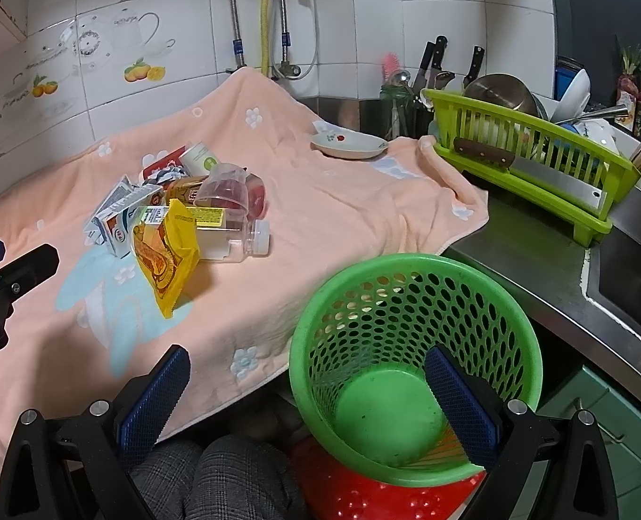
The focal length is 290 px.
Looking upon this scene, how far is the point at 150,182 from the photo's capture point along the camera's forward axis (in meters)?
0.407

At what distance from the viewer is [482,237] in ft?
1.226

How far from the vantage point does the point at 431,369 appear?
0.104 metres

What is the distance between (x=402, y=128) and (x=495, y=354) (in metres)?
0.621

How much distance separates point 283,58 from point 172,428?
83.6cm

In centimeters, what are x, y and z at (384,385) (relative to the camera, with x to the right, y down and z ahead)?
(11.4, 22.0, 46.7)

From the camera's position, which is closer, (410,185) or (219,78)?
(410,185)

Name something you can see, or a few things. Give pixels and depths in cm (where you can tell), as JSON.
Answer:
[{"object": "green basket", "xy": [484, 289], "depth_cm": 31.7}, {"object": "clear plastic bottle", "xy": [234, 239]}]

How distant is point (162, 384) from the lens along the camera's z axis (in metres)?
0.080

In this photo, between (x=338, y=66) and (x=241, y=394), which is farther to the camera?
(x=338, y=66)

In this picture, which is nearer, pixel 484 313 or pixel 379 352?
pixel 484 313

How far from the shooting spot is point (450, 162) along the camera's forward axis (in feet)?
1.665

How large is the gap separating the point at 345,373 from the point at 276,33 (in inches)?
32.40

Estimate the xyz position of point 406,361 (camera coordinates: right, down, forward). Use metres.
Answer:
(0.152, 0.176, 0.470)

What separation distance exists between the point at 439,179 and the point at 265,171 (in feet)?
1.111

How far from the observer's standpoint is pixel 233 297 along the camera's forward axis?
285 mm

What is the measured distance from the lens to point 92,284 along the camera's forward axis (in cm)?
29.9

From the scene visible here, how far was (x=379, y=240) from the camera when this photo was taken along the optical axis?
1.190ft
